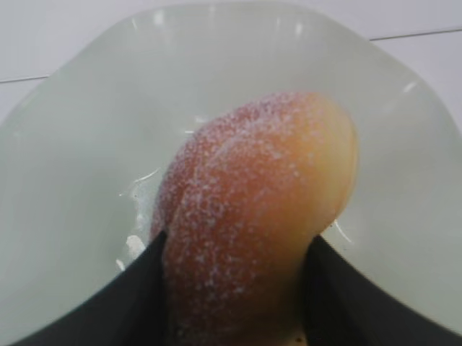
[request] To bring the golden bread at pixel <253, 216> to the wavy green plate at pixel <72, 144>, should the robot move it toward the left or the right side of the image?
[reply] Left.
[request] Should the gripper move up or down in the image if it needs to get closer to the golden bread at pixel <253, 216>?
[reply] Up.
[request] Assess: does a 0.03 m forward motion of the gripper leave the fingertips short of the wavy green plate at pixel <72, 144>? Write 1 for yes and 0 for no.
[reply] 1
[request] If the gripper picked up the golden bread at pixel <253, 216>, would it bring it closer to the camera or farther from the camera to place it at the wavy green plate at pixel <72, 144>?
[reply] Farther.
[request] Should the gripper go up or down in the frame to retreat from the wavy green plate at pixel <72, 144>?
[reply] Down.
